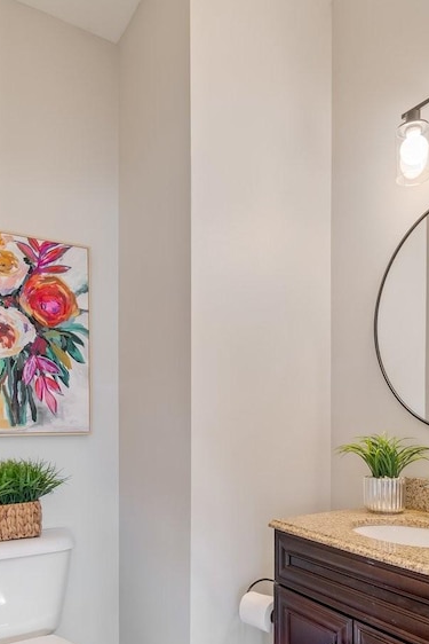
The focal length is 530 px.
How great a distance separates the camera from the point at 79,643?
206 centimetres

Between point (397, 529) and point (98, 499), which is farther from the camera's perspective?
point (98, 499)

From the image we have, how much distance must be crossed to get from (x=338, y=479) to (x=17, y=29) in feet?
7.21

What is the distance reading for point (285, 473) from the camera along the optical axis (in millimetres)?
1852

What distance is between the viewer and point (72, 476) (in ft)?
7.07

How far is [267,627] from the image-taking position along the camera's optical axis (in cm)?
148

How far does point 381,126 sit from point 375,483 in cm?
124

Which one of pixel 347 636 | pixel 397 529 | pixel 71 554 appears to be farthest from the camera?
pixel 71 554

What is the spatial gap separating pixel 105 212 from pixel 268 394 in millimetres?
1129

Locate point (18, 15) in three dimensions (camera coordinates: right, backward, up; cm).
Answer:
(-78, -238, 120)

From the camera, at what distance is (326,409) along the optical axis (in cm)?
201

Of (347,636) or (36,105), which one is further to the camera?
(36,105)

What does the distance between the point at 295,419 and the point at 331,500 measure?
1.18ft

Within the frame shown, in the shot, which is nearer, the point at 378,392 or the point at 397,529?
the point at 397,529

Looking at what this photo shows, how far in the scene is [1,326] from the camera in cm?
209

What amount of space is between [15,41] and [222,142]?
107cm

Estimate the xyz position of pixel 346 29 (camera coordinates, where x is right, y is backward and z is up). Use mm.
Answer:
(509, -2196, 1095)

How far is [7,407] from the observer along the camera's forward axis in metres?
2.04

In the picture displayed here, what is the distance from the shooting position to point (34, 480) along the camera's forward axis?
195 centimetres

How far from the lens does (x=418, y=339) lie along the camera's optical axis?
1.69 metres

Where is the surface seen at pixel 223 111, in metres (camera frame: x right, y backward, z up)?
(0.04, -1.90, 0.69)

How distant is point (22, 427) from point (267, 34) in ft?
5.63

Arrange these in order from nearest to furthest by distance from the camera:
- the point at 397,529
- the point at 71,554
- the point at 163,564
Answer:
the point at 397,529 < the point at 163,564 < the point at 71,554
